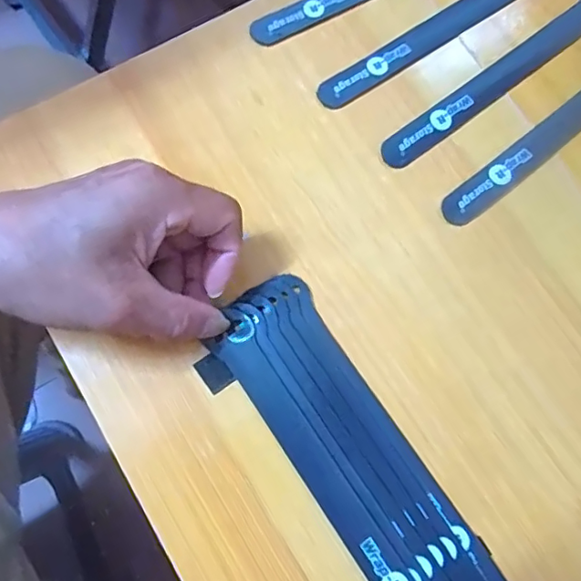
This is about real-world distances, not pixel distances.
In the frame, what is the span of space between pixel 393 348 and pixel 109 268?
0.490ft

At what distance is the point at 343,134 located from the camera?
318mm

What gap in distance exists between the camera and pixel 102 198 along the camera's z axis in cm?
22.6

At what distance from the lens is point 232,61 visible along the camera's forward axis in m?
0.326

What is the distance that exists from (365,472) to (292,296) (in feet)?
0.319

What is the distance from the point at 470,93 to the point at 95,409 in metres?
0.283

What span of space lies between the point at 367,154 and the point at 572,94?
0.452 feet

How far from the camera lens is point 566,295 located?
0.980 ft

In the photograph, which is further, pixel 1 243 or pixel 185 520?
pixel 185 520

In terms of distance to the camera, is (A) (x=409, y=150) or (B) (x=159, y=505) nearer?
(B) (x=159, y=505)

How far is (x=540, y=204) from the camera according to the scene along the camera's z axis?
311 mm

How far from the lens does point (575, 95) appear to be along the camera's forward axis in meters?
0.329

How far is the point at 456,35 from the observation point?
1.110 feet

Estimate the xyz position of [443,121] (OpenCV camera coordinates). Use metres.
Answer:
(0.092, -0.101, 0.319)

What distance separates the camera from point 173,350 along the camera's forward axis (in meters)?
0.281

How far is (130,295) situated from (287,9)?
0.217 metres

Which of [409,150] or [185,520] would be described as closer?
[185,520]

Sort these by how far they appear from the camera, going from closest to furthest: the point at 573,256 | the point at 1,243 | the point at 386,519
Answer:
1. the point at 1,243
2. the point at 386,519
3. the point at 573,256

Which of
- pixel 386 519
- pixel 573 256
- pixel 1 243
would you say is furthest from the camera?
pixel 573 256

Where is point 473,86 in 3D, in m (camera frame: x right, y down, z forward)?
(0.113, -0.126, 0.326)

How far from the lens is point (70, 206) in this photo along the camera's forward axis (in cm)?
22.5

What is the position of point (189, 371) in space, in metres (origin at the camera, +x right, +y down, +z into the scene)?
(-0.053, 0.042, 0.282)

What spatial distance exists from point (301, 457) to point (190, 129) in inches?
7.69
